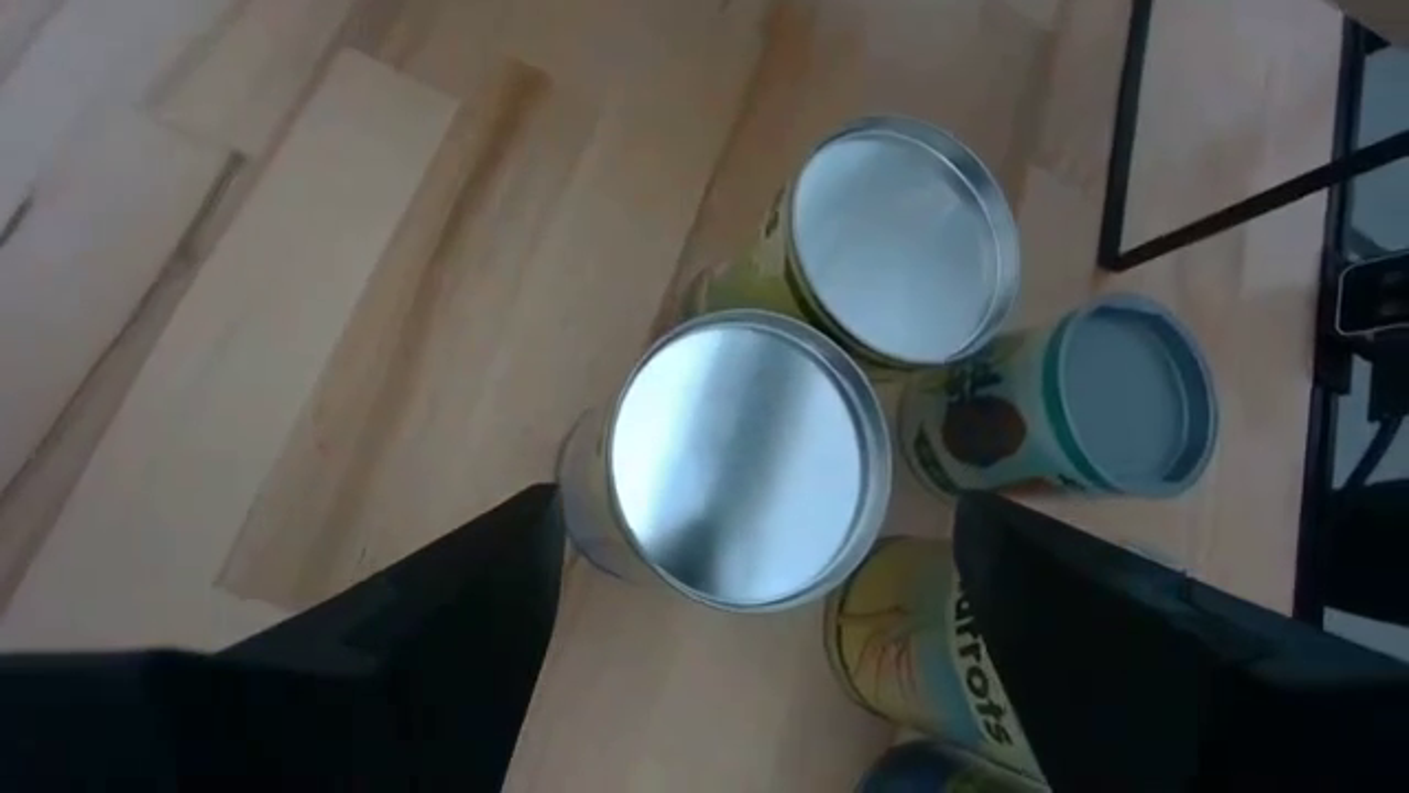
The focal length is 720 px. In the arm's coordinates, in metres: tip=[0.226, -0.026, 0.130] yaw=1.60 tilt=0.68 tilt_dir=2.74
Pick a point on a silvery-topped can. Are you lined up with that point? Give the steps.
Silvery-topped can: pixel (749, 459)
Going straight down, the gripper lands at: (689, 545)
Offset right in the picture ≈ 0.014 m
Offset up in the picture ≈ 0.019 m
Picture right, in the arm's axes = (cos(yaw), sin(yaw)) = (cos(1.60), sin(1.60)) = (-0.029, 1.000)
Picture up, in the arm's axes = (-sin(yaw), cos(yaw)) = (-1.000, -0.029)
Move = offset right × picture right + offset up × picture up = 0.014 × (-0.029, 1.000) + 0.019 × (-1.000, -0.029) = (-0.019, 0.013) m
Goal = tip + move = (0.226, -0.026) + (-0.019, 0.013) = (0.207, -0.013) m
Distance to move = √((-0.019)² + 0.013²) = 0.023 m
Lined up (within 0.02 m)? 0.023 ≥ 0.02, so no
